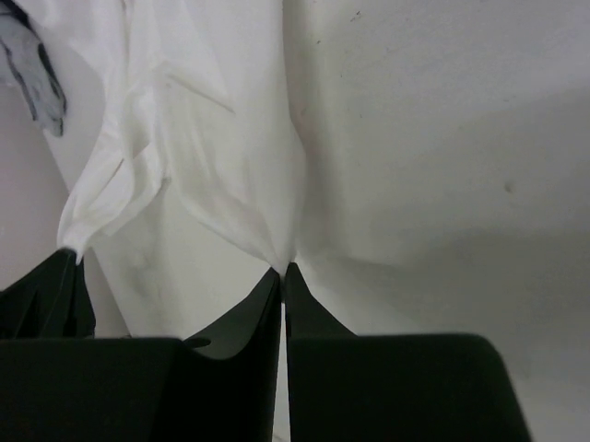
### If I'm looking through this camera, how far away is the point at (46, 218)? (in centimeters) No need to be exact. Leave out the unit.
63

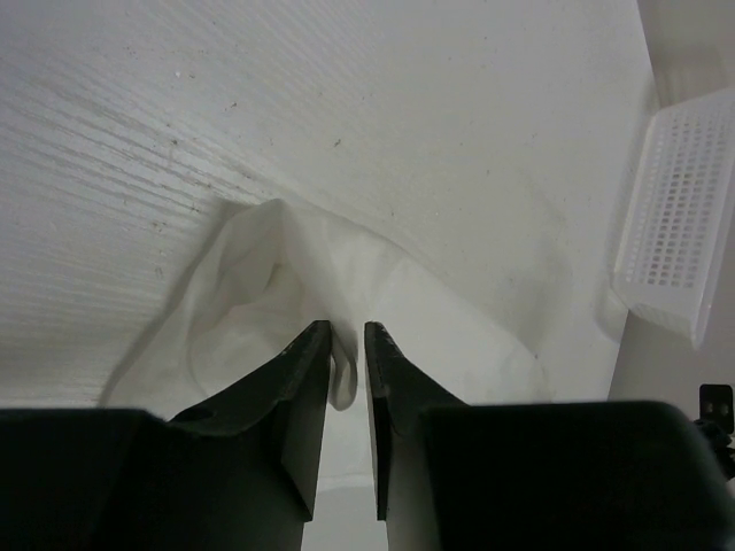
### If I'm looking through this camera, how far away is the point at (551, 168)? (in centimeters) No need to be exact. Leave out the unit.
40

